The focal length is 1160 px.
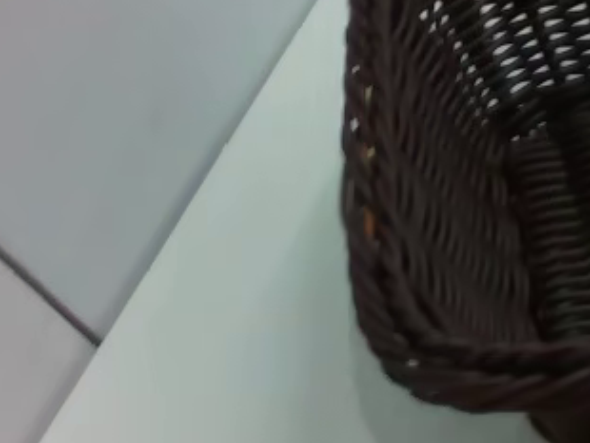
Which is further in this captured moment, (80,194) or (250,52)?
(250,52)

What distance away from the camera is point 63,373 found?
491 millimetres

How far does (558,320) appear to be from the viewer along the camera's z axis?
425 mm

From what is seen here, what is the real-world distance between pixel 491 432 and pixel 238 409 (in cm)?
10.2

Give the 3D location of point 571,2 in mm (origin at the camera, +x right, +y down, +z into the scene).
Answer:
(112, -88, 467)

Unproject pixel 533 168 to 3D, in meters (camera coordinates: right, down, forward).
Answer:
(0.098, -0.022, 0.473)

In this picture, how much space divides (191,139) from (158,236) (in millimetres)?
46

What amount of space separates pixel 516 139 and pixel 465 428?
131 millimetres

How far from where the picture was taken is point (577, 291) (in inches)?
16.89

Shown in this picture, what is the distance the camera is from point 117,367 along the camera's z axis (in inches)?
19.33

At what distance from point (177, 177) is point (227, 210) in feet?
0.088

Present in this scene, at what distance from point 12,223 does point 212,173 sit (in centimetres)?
11.8

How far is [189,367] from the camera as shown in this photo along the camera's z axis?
1.570ft

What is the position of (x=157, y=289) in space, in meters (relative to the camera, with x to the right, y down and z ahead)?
(-0.060, 0.030, 0.508)

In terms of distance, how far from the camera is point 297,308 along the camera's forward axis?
480 mm

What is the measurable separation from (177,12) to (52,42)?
0.254 feet

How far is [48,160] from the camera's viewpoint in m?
0.449

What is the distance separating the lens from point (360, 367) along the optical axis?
45.5cm

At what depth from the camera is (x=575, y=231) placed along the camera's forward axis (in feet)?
1.459
